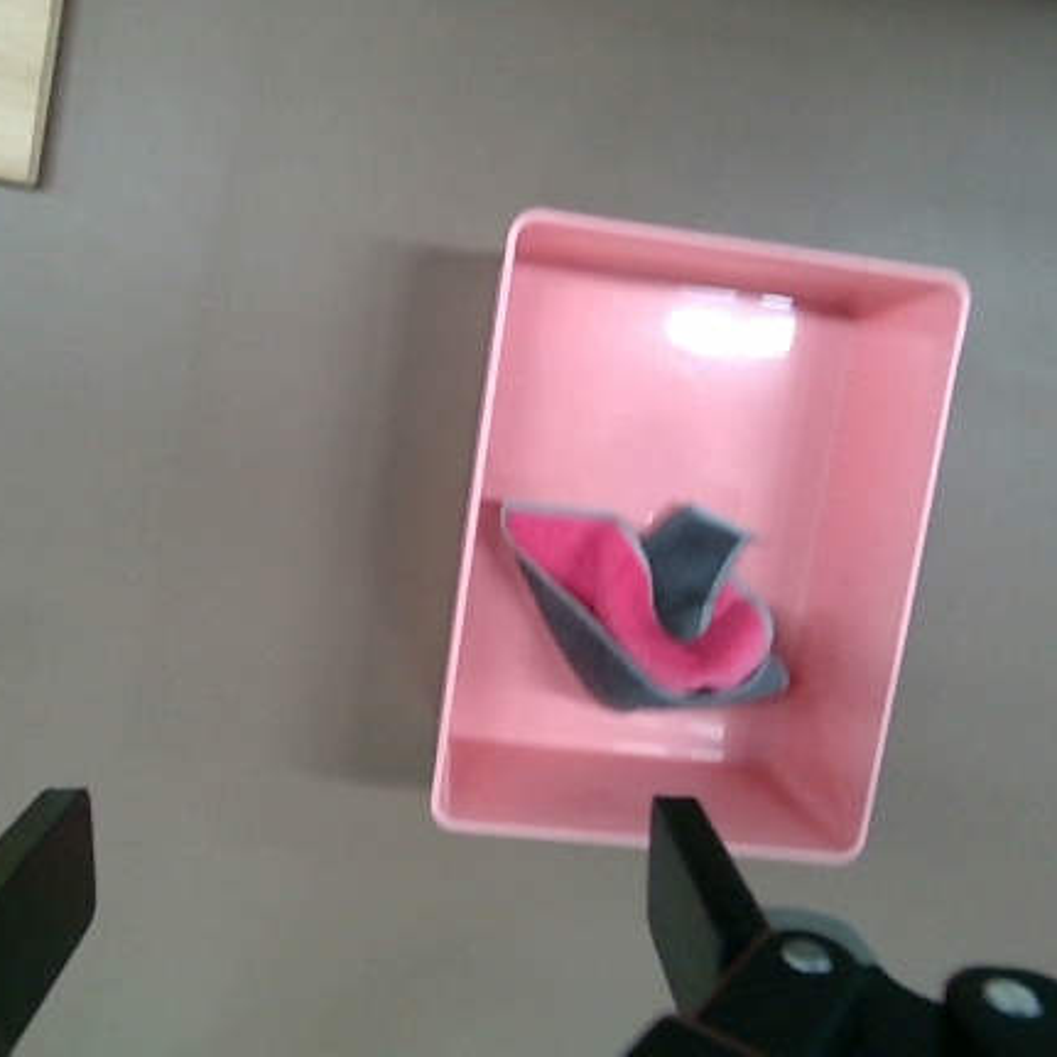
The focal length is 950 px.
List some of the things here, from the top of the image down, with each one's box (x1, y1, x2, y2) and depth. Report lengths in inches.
- pink plastic bin: [432, 211, 969, 861], 23.2 in
- pink and gray cloth: [503, 503, 790, 709], 22.7 in

